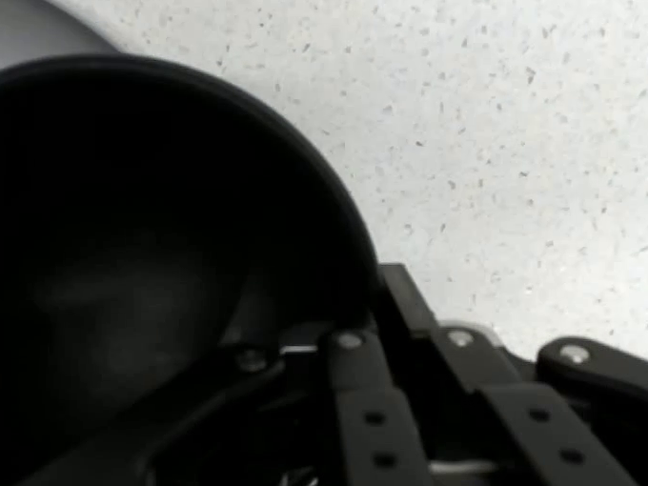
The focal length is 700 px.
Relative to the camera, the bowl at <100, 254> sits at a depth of 0.19 m.
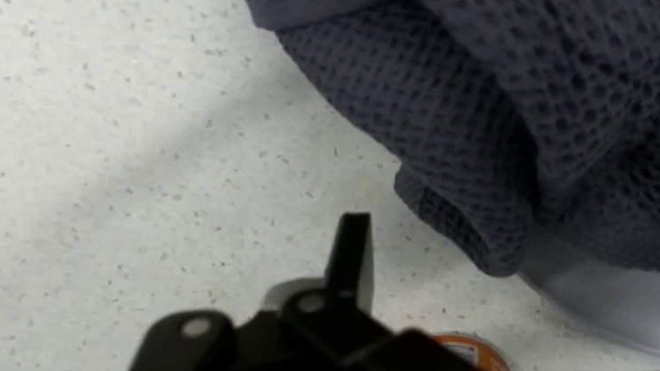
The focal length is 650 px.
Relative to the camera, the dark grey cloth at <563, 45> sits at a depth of 0.13 m.
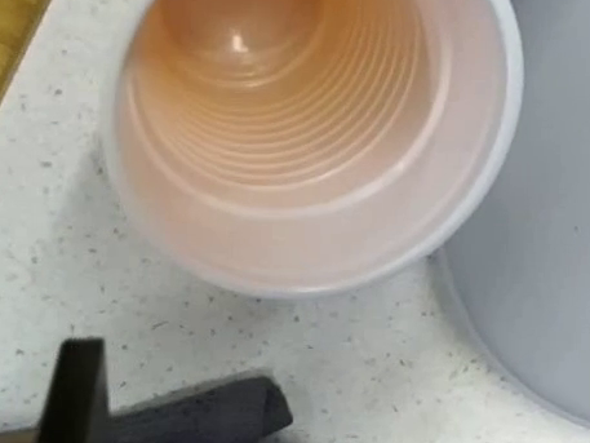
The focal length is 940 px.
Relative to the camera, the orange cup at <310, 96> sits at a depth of 0.30 m.
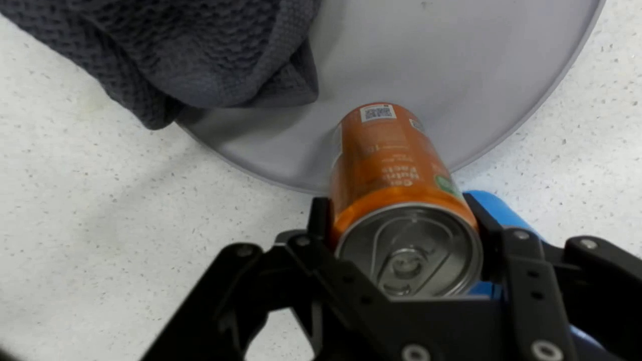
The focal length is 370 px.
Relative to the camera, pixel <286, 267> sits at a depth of 0.11 m.
